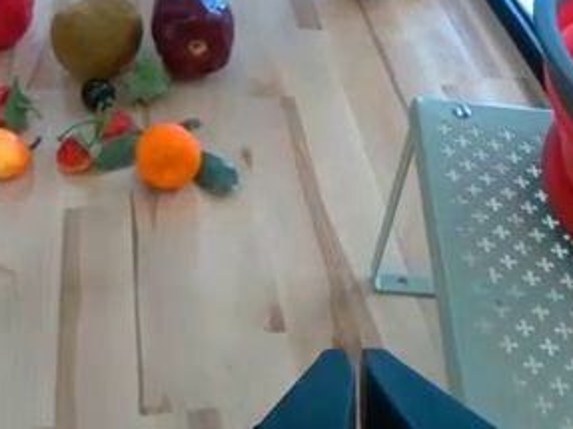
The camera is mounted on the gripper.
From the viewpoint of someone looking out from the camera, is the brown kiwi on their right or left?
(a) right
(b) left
b
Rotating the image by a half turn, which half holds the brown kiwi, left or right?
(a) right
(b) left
a
